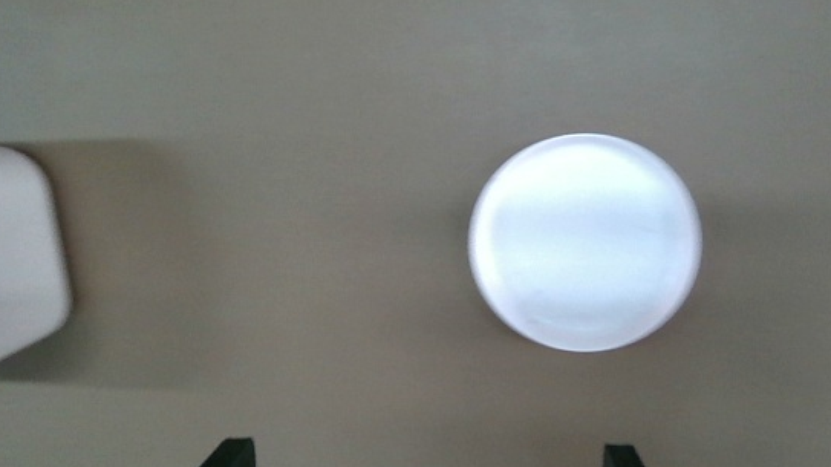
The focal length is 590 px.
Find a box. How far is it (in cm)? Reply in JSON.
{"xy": [19, 253], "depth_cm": 53.6}
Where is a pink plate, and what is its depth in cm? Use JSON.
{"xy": [586, 244], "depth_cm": 50.0}
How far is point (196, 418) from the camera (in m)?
0.61
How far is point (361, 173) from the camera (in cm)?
53.1
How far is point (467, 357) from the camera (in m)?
0.55
